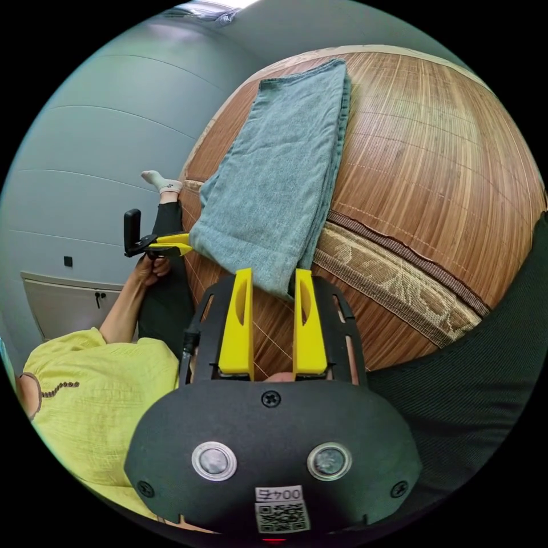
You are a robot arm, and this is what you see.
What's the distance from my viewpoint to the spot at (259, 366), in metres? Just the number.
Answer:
0.219
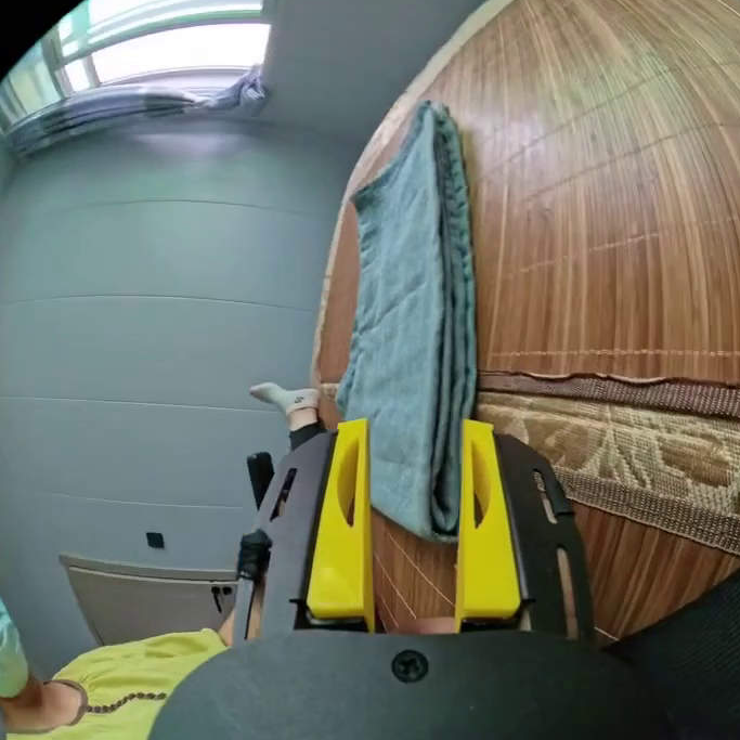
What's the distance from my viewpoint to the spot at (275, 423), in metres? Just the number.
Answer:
1.427
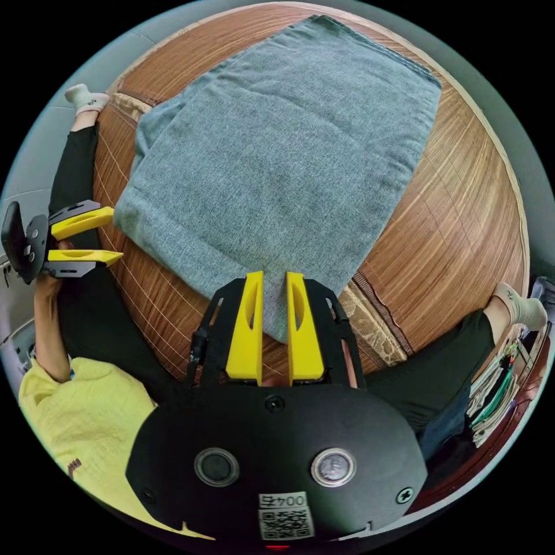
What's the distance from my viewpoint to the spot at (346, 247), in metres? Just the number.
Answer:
0.138
